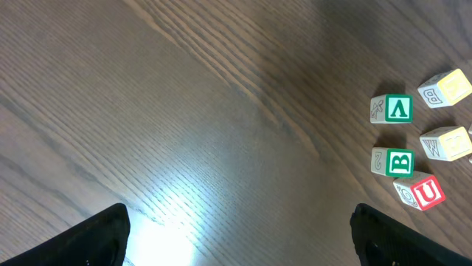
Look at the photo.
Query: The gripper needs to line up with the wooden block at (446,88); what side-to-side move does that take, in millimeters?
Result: From here, 228 mm to the right.
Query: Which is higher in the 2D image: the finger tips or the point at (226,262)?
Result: The finger tips are higher in the 2D image.
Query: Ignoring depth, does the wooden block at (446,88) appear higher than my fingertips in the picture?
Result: Yes.
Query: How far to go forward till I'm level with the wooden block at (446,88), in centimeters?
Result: 18.4 cm more.
